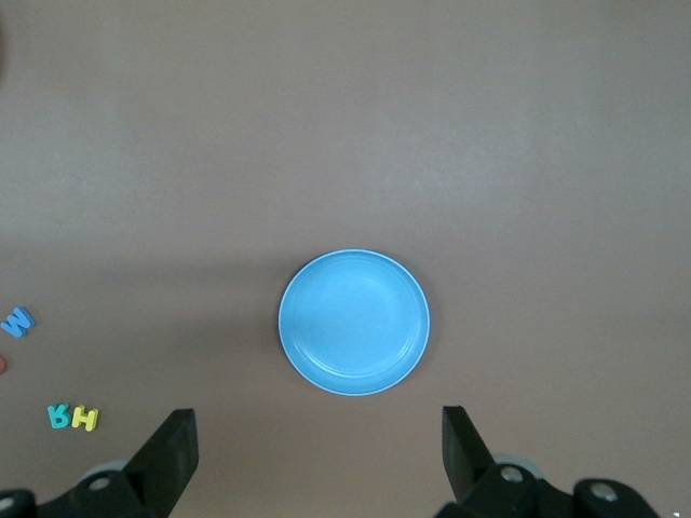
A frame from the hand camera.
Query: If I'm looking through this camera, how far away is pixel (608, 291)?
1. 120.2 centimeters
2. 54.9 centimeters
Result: 2
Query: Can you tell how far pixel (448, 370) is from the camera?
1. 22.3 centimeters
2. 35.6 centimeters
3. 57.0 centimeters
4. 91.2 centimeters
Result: 3
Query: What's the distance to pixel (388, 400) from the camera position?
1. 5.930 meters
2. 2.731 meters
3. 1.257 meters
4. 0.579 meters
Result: 4
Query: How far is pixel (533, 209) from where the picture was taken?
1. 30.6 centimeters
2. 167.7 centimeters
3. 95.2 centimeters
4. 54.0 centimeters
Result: 4
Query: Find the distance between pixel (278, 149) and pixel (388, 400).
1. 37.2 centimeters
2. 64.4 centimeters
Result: 1
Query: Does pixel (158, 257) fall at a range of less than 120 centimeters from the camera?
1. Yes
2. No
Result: 1
